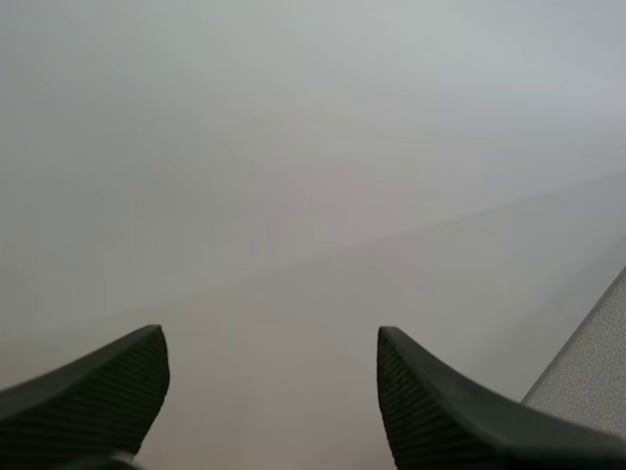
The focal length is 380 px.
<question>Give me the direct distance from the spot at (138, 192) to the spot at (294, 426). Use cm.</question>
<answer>That's roughly 33.9 centimetres.</answer>
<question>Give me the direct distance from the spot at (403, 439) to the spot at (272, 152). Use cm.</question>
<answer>That's roughly 29.0 centimetres.</answer>
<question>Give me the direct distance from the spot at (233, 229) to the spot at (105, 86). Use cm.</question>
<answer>That's roughly 16.3 centimetres.</answer>
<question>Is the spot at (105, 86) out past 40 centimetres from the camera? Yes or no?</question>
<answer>no</answer>
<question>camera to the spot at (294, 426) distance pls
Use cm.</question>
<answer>The camera is 47.9 centimetres from the spot at (294, 426).</answer>
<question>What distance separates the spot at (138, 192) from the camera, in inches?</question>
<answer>I'd say 13.8 inches.</answer>
